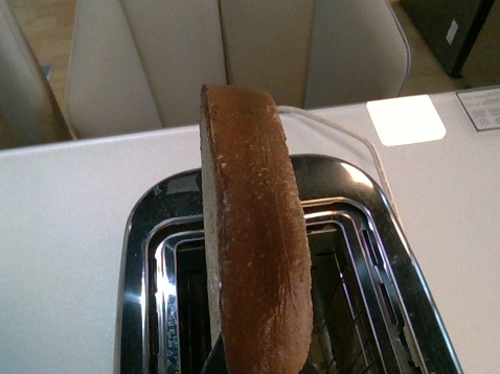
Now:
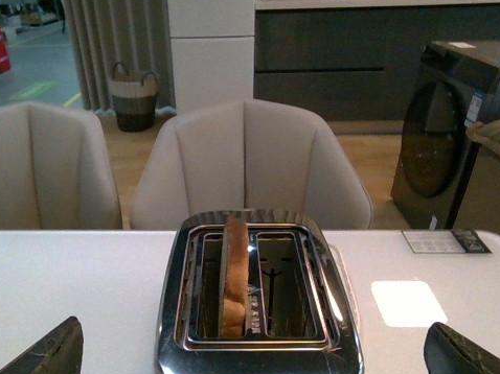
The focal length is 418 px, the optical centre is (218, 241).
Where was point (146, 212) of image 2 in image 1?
[90, 106]
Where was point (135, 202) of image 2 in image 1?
[70, 92]
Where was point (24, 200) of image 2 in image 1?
out of view
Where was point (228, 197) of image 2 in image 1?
[202, 60]
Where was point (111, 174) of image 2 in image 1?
[26, 49]
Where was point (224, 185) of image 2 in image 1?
[193, 42]
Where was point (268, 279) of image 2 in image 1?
hidden
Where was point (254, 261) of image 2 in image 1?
hidden
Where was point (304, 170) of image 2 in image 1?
[309, 3]
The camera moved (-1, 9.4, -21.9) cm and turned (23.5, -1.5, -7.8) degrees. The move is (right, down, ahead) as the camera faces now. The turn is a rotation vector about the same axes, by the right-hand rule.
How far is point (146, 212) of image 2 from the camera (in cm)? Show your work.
Match in image 1: (90, 106)
Lens distortion: small
Without the rotation = (90, 106) rotated by (-23.5, 1.5, 7.8) degrees = (115, 267)
Shift in y = 267 - 212 = 55 px
Pixels from centre = 267 - 241 = 26 px
Depth = (focal length × move down - pixels from centre × move ahead) / shift = (418 × 9.4 - 26 × (-21.9)) / 55 = (3929.2 - (-569.4)) / 55 = 4498.6 / 55 = 81.8 cm
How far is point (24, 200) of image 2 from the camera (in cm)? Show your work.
Match in image 1: out of view, so can't triangulate
Depth by eye ≈ 98.2 cm
